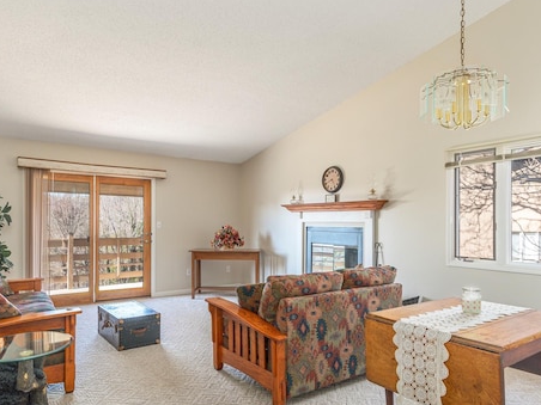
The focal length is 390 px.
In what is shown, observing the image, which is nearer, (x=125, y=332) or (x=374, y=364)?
(x=374, y=364)

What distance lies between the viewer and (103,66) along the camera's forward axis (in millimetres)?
3641

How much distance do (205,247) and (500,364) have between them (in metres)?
5.27

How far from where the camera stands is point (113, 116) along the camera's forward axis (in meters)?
4.58

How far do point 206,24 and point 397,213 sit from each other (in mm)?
2655

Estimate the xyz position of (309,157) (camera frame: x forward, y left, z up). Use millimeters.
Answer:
(5415, -533, 615)

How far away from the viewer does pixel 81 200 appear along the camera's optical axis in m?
5.37

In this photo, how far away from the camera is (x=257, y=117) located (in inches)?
199

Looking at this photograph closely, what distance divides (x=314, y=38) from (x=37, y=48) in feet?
7.67

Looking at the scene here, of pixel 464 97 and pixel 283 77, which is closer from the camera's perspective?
pixel 464 97

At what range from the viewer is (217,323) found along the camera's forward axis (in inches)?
118

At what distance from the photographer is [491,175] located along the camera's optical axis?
11.9ft

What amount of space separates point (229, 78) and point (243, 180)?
281 centimetres

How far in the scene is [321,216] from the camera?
16.9 ft

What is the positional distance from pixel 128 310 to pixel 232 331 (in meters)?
1.48

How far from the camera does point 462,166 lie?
3.78 m

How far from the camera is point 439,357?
1.69 m

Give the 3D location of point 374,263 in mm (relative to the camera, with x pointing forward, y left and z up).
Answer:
(4418, -1174, -697)

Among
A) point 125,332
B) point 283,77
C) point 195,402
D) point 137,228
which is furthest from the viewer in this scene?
point 137,228

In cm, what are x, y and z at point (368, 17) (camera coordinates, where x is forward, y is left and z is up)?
(340, -82, 156)

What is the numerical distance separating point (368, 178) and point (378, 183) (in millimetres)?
160

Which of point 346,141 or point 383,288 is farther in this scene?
point 346,141

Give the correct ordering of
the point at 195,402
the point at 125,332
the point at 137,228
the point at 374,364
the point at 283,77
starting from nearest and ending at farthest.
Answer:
the point at 374,364 < the point at 195,402 < the point at 125,332 < the point at 283,77 < the point at 137,228
